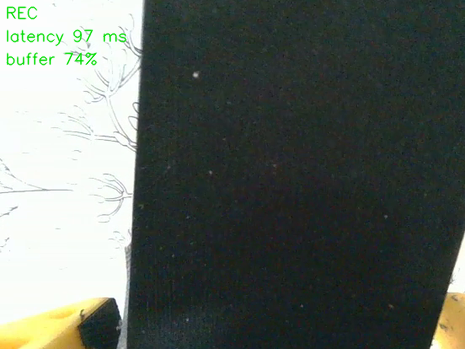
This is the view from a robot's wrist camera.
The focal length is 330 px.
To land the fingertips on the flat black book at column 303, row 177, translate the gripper 1 centimeter to the right, 4 centimeters up and 0 centimeters back.
